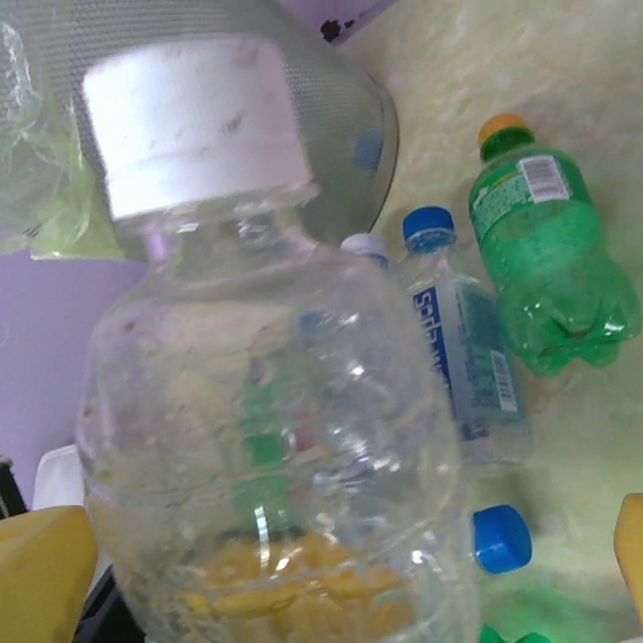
Suppose the green bottle near [568, 302] gets carried past the blue-capped bottle near [457, 311] to its far side. Would it go right or left across the image?
=> left
If the photo were rotated 90 degrees clockwise, would the blue-capped bottle near [457, 311] appear below or above the green bottle near [568, 302]?
=> above
